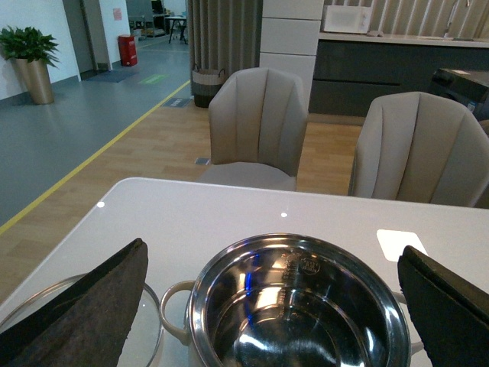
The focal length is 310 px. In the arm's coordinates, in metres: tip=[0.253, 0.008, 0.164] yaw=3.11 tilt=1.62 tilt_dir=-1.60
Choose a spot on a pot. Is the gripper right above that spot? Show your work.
Pot: at (279, 300)
Going straight down, the gripper lands: below the picture
Offset right in the picture ≈ 0.051 m
Offset up in the picture ≈ 0.233 m
Picture right, in the arm's axes = (cos(yaw), sin(yaw)) = (cos(3.11), sin(3.11)) = (-1.000, 0.032)
Picture up, in the arm's axes = (-sin(yaw), cos(yaw)) = (-0.032, -1.000)
Move = offset right × picture right + offset up × picture up = 0.051 × (-1.000, 0.032) + 0.233 × (-0.032, -1.000) = (-0.058, -0.231) m
Target = tip + move = (0.253, 0.008) + (-0.058, -0.231) = (0.195, -0.223) m
Length of the move = √((-0.058)² + (-0.231)²) = 0.238 m
Lined up (within 0.02 m)? 0.238 ≥ 0.02, so no
